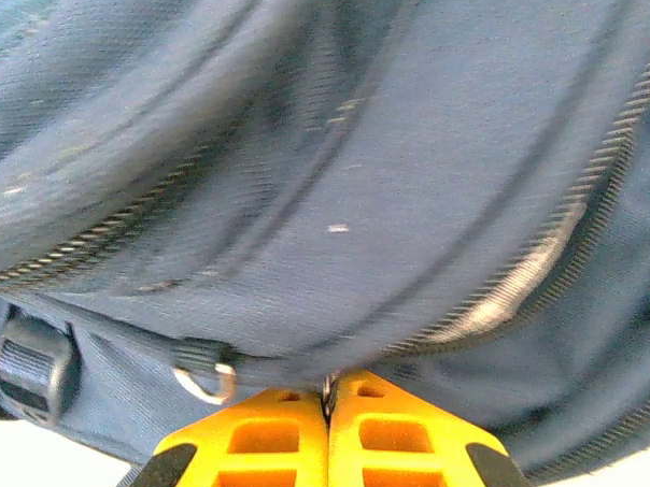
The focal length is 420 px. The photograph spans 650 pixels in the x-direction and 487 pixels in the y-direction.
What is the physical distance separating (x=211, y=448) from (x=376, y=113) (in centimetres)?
6.0

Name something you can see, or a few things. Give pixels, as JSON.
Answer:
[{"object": "backpack", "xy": [331, 180]}]

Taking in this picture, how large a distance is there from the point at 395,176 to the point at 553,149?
2.6cm

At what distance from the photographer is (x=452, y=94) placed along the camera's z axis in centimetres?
7.0

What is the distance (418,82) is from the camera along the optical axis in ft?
0.234

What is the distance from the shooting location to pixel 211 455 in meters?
0.061

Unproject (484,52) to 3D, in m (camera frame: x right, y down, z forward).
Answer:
(0.027, -0.032, 0.069)

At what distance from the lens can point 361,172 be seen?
72 mm

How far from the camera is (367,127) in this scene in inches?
2.86

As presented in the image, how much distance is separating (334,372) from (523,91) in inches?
2.30

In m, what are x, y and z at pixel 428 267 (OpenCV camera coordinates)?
(0.018, 0.004, 0.071)

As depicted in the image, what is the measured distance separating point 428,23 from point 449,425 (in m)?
0.067

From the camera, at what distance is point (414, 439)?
71 millimetres

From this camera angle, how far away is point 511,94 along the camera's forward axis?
0.222ft

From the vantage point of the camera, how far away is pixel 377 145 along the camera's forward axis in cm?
7.2
